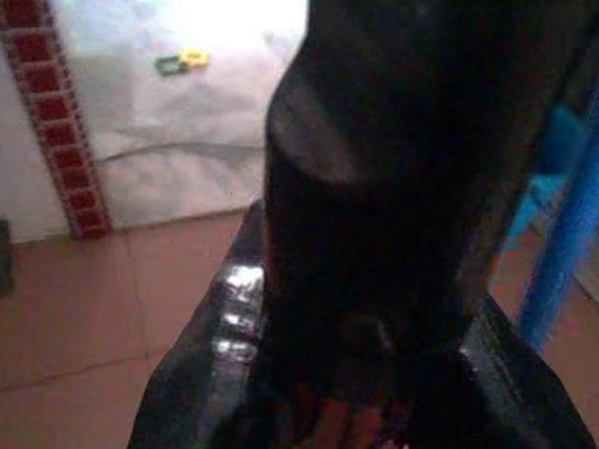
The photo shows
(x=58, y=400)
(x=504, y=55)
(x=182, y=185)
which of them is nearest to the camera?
(x=504, y=55)

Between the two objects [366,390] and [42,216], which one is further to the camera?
[42,216]

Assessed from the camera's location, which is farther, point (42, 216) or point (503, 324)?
point (42, 216)

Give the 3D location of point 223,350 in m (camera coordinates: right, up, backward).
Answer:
(-0.009, -0.015, -0.061)

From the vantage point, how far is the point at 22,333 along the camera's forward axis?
81.7 centimetres

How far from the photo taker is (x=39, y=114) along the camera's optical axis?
0.756 meters

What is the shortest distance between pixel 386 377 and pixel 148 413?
0.027m

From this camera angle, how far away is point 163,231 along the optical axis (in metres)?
0.983

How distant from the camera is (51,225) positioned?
915 millimetres

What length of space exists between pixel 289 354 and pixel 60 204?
918mm

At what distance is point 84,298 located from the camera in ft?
2.844

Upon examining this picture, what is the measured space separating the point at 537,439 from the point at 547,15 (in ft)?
0.143

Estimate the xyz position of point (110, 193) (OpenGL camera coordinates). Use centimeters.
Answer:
(-36.7, 5.9, -103.2)

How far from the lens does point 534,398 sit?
6.0 centimetres

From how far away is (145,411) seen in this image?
60 mm

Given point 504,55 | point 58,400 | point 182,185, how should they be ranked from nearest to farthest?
point 504,55 → point 58,400 → point 182,185

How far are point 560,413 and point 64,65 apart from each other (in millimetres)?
780

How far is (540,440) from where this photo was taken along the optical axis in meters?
0.057

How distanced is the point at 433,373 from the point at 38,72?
0.772 metres

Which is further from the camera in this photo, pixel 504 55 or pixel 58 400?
pixel 58 400

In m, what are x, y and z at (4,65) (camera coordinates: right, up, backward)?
(-0.382, 0.205, -0.688)

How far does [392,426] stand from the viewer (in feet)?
0.218
